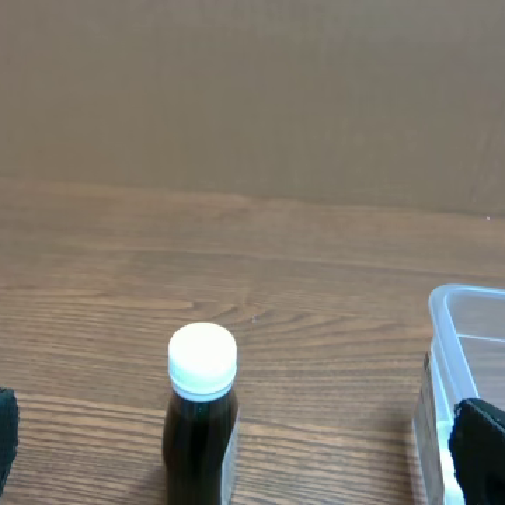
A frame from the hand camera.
The gripper is, relative to the dark bottle in this image, on the right.
Relative to the gripper, the white ribbed cap at pixel (201, 344) is on the left.
